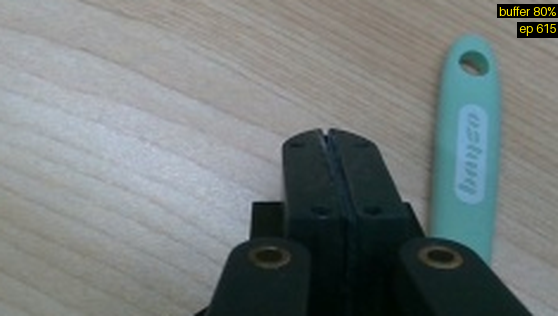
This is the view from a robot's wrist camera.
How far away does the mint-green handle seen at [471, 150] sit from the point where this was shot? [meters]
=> around 0.121 metres
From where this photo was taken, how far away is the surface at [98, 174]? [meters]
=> around 0.125 metres
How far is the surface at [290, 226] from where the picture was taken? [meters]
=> around 0.076 metres
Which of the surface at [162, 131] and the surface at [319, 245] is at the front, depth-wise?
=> the surface at [319, 245]
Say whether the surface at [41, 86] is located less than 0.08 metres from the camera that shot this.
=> no
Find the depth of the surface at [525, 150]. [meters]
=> around 0.129 metres
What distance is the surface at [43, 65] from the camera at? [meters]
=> around 0.133 metres
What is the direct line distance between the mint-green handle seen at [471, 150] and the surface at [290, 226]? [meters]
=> around 0.063 metres
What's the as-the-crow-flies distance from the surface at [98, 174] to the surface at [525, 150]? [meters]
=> around 0.106 metres
